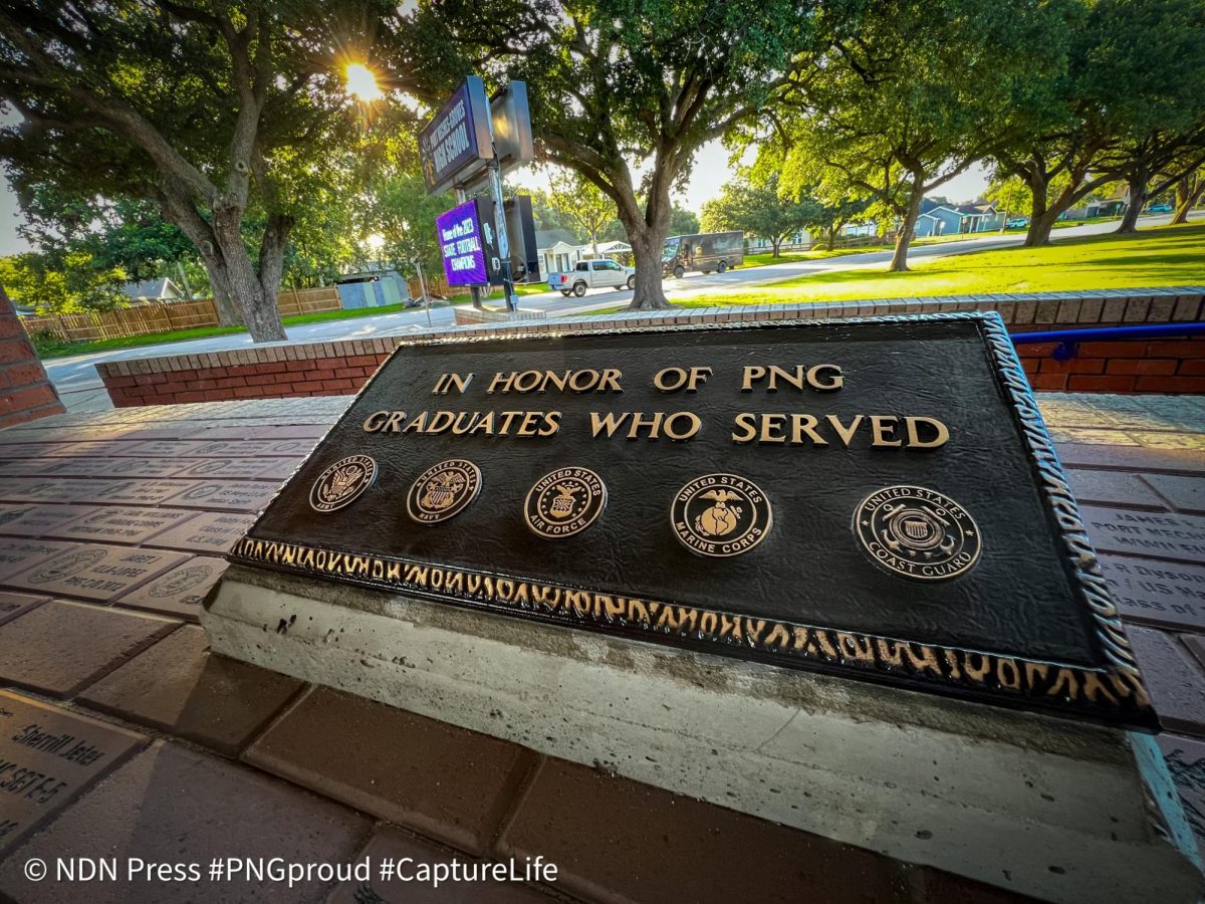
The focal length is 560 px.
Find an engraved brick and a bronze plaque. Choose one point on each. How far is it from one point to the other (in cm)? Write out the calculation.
Engraved brick: pixel (177, 589), depth ≈ 64.5 cm
Bronze plaque: pixel (729, 501), depth ≈ 51.2 cm
Gap across the image ≈ 61.1 cm
Depth gap = 64.5 - 51.2 = 13.3 cm
Distance = √(gap across the image² + depth gap²) = √(61.1² + 13.3²) = 62.5 cm
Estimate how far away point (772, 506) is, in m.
0.51
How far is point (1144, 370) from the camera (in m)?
0.77
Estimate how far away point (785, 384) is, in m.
0.55
